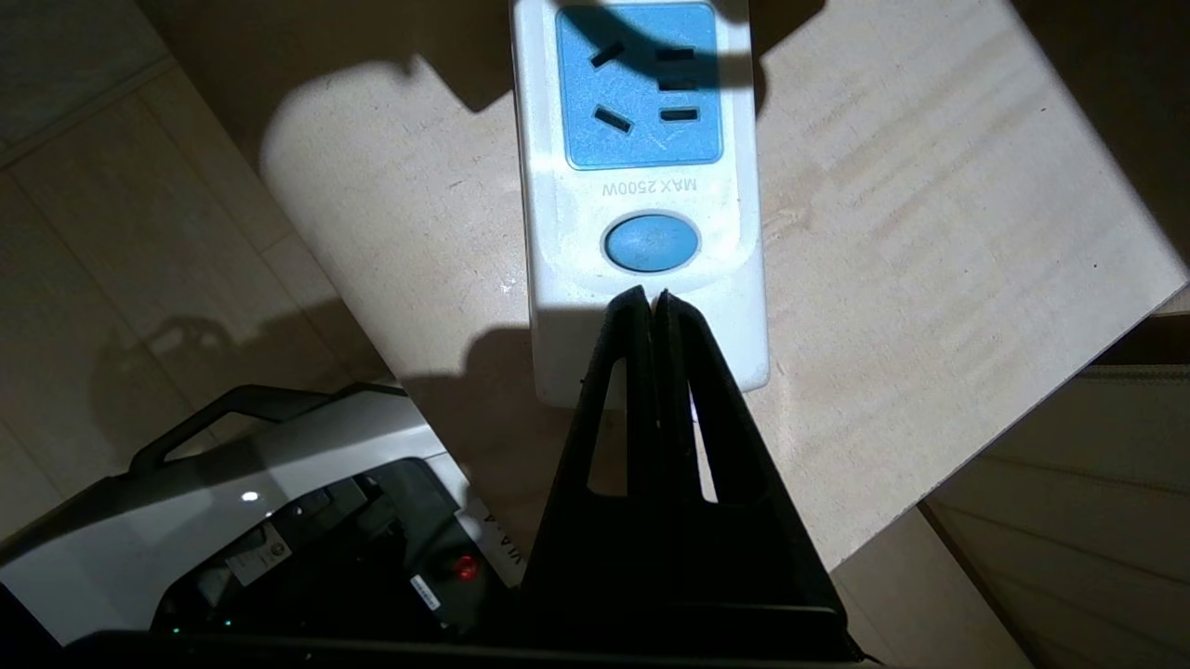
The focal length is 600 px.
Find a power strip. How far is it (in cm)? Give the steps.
Pixel: (634, 66)
Opposite edges: (524, 204), (757, 190)
Size in pixels = sqrt((757 - 524)**2 + (204 - 190)**2) = 233 px
Physical size ~ 5.1 cm
Depth = focal length * physical size / size in pixels = 600 * 5.1 / 233 = 13.1 cm
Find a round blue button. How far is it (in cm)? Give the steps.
Pixel: (651, 242)
Opposite edges: (605, 243), (697, 243)
Size in pixels = 697 - 605 = 92 px
Physical size ~ 2.0 cm
Depth = focal length * physical size / size in pixels = 600 * 2.0 / 92 = 13.0 cm
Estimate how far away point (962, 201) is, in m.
0.181
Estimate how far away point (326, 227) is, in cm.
16.1
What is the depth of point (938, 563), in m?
1.009
